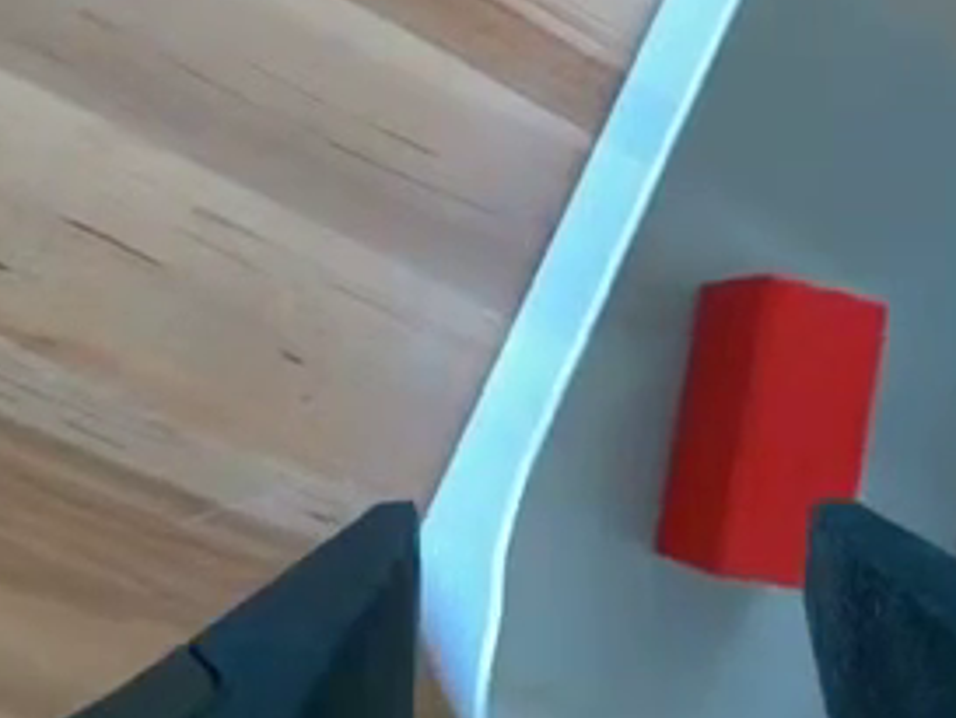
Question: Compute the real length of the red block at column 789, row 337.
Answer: 6.0 cm

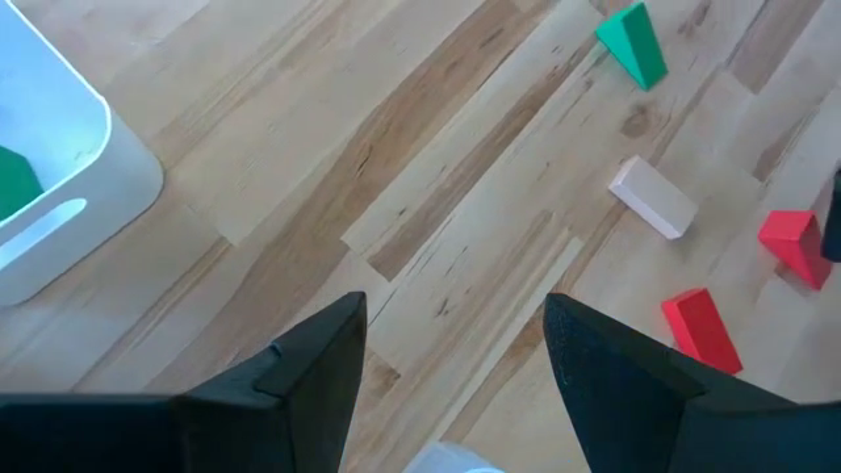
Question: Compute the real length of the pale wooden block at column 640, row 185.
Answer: 6.3 cm

